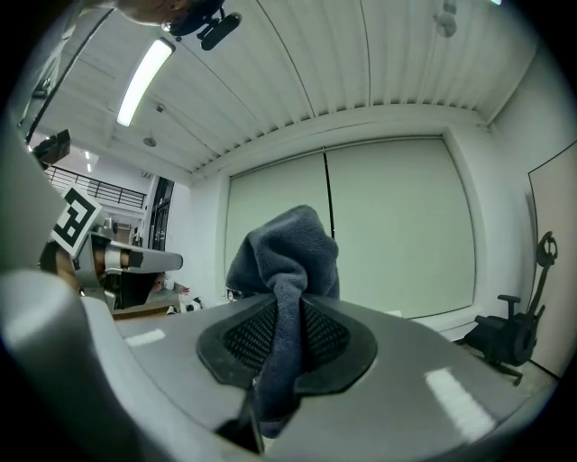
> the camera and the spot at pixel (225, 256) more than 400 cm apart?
Nope.
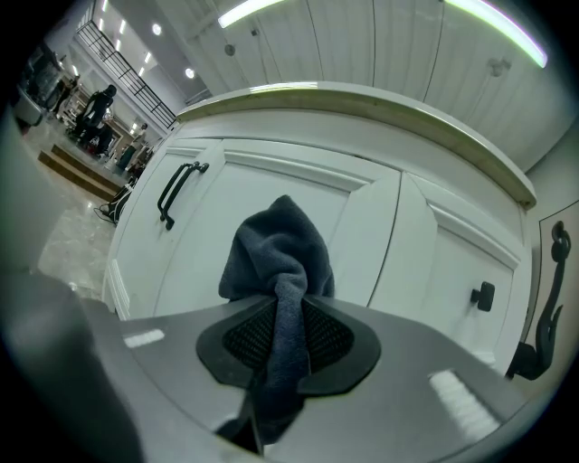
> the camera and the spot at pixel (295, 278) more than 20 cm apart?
Nope.
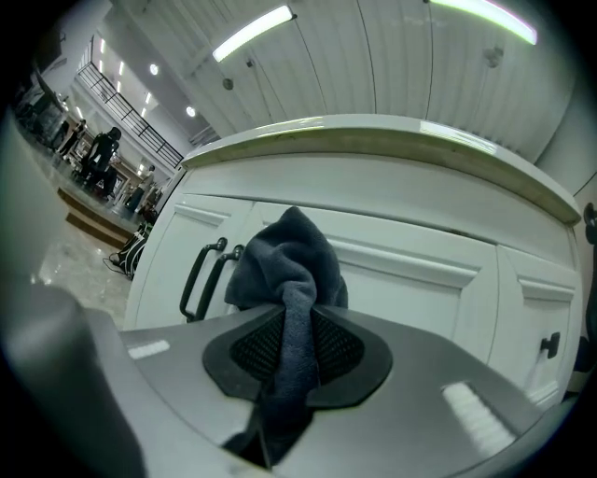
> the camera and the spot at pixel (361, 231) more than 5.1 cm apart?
Yep.
